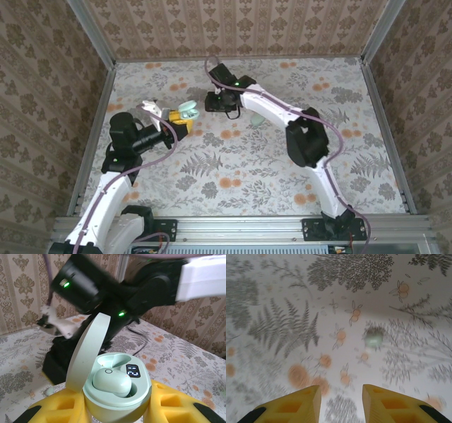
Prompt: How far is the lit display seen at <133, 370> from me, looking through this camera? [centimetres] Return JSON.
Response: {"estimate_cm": 8.8}

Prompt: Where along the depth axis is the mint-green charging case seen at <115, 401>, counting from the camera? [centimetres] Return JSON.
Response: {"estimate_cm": 6.3}

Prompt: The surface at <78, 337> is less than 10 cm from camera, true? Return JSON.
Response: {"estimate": false}

